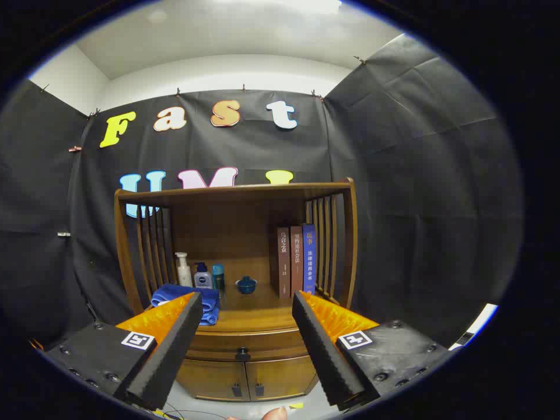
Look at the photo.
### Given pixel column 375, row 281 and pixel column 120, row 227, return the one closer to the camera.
Pixel column 120, row 227.

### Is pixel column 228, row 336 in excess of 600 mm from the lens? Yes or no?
No.

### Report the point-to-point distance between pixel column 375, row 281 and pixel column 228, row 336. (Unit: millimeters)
About 862 mm, straight-line.

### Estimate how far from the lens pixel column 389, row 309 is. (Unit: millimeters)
754 mm from the camera.

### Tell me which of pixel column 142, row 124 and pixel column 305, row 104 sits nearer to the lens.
Pixel column 142, row 124, I think.

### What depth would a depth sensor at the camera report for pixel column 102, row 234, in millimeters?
788 mm.

